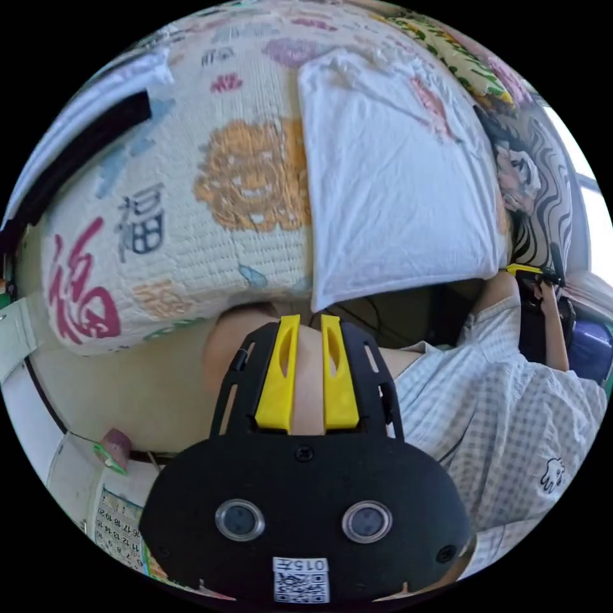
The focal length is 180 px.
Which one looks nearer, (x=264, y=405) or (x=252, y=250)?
(x=264, y=405)

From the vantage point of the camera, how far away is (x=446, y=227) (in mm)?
243

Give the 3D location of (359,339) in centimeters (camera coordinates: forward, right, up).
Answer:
(9.8, 2.7, -1.5)

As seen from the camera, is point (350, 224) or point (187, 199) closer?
point (187, 199)

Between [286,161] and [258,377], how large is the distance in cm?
21.0

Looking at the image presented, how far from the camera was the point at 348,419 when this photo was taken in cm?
6.0

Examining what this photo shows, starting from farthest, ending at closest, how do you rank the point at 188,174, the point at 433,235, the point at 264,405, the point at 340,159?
the point at 433,235 → the point at 340,159 → the point at 188,174 → the point at 264,405

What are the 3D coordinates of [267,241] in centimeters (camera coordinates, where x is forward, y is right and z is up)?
(16.8, -4.4, 7.1)

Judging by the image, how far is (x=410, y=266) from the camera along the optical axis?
0.26 meters

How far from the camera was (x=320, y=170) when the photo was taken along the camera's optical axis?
0.16 metres

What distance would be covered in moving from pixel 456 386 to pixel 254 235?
1.061ft

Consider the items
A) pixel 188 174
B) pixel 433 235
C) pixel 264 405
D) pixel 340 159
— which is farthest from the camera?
pixel 433 235

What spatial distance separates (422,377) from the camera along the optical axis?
20.7 centimetres

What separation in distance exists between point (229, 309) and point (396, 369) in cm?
23.7

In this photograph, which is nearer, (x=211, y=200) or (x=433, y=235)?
(x=211, y=200)

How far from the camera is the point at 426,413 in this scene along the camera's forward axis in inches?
6.80

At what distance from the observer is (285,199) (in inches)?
6.42

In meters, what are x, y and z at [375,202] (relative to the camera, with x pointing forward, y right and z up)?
(0.196, 0.082, 0.141)

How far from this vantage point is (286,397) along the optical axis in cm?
6.8

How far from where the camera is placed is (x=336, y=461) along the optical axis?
43mm

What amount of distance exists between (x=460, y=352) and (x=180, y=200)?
45.0 cm

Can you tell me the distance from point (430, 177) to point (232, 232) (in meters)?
0.31

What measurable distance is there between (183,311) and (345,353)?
0.615 ft
